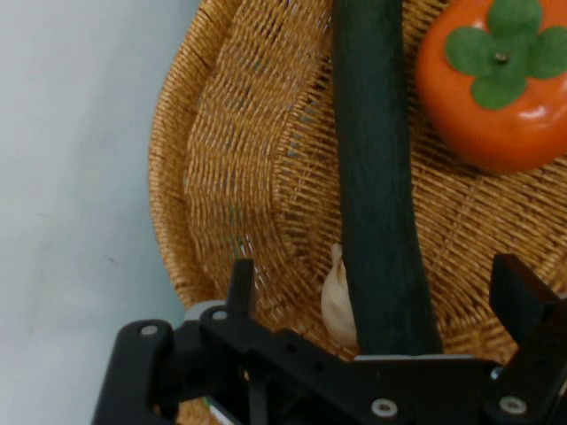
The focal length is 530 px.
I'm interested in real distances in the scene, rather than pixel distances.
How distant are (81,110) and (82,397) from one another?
0.247 m

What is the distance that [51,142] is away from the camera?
393 millimetres

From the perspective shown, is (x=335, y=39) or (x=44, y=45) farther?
(x=44, y=45)

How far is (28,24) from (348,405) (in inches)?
14.01

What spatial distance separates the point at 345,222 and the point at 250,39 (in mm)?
137

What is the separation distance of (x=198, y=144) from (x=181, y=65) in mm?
45

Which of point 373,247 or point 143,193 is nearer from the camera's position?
point 373,247

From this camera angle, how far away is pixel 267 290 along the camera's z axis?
1.026ft

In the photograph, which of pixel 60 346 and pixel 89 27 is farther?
pixel 60 346

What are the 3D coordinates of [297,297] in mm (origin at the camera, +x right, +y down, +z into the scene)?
(8, 50, 315)

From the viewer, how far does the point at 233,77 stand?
0.318 metres

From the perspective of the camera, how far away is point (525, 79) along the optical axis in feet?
0.764

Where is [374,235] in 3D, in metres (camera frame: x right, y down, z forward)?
(0.040, 0.010, 0.237)

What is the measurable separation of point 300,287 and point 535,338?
20.6 cm

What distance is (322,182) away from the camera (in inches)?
12.88

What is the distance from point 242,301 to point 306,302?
6.76 inches

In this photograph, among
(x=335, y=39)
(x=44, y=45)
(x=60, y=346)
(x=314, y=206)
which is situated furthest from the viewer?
(x=60, y=346)

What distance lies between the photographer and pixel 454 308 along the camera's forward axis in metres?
0.290

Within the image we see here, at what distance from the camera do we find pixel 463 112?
0.804 ft

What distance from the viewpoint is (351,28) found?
10.35 inches

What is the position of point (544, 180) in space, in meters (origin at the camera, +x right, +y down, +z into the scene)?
(0.137, -0.017, 0.284)

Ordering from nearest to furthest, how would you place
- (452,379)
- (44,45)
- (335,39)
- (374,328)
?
(452,379) → (374,328) → (335,39) → (44,45)

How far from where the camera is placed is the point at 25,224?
1.275 ft
